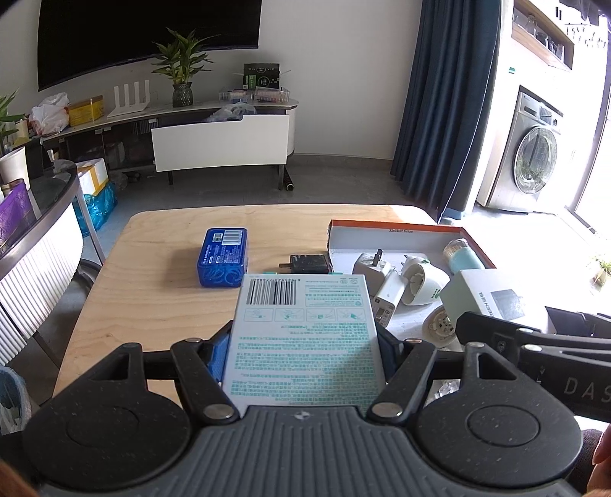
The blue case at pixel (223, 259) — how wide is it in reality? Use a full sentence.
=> The width across the blue case at pixel (223, 259) works out to 2.3 inches.
